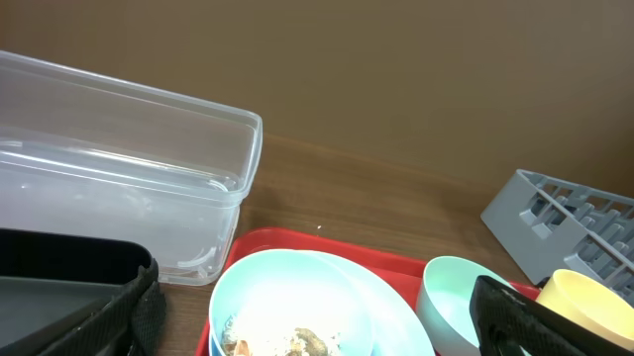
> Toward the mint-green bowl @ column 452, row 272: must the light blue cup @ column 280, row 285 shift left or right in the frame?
right
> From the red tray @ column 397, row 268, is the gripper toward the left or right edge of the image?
left
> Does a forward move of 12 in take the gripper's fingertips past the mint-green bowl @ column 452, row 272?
Yes.
